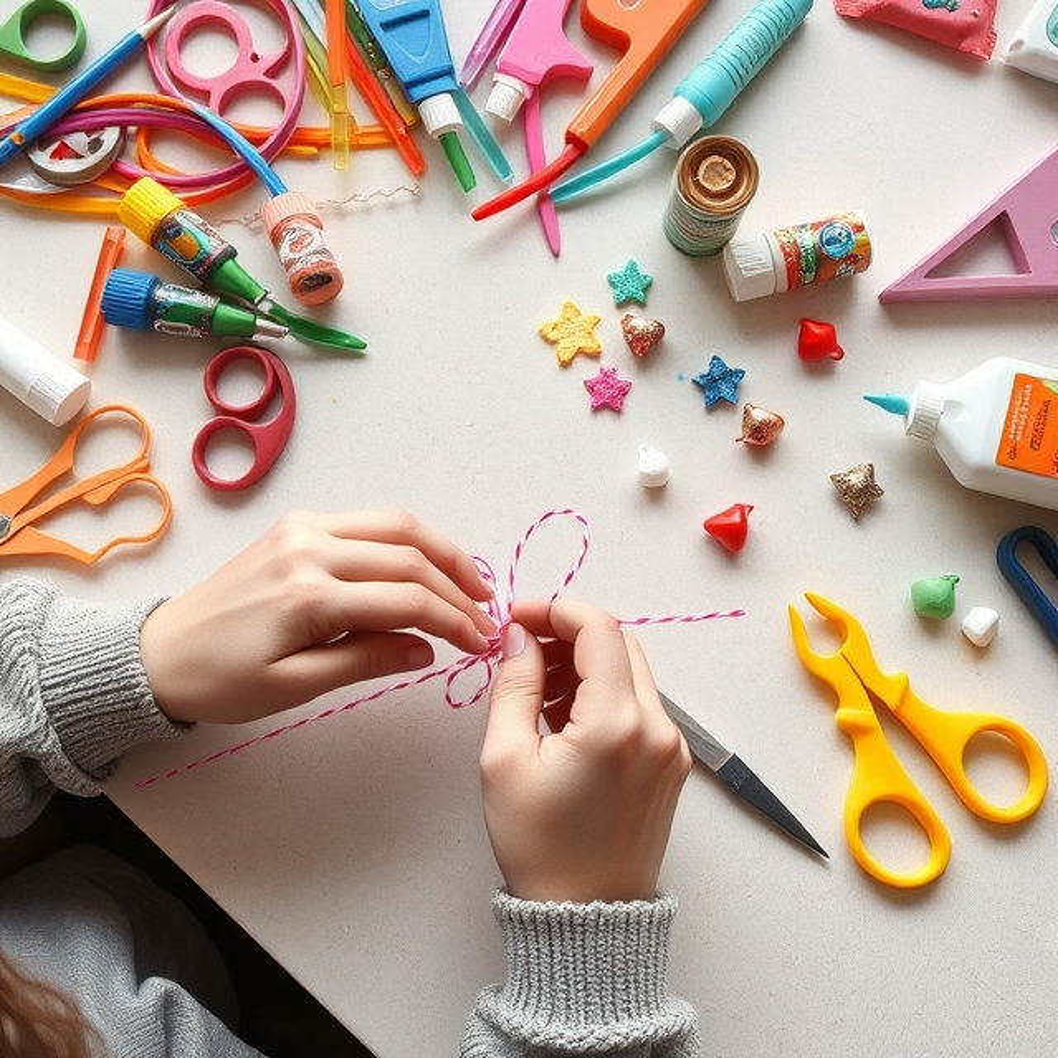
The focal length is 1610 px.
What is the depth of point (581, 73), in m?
0.783
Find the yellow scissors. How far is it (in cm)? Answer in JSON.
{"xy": [923, 728], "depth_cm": 74.3}
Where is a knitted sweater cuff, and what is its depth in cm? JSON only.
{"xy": [96, 681], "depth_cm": 69.5}
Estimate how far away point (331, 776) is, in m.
0.730
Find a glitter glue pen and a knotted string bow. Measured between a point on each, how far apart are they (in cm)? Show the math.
Glitter glue pen: pixel (210, 257), depth ~ 74.9 cm
Knotted string bow: pixel (463, 662), depth ~ 73.9 cm
Gap across the image ~ 22.1 cm
Depth gap = 74.9 - 73.9 = 1.0 cm
Straight-line distance = sqrt(gap across the image**2 + depth gap**2) = sqrt(22.1**2 + 1.0**2) = 22.1 cm
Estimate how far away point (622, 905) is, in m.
0.669
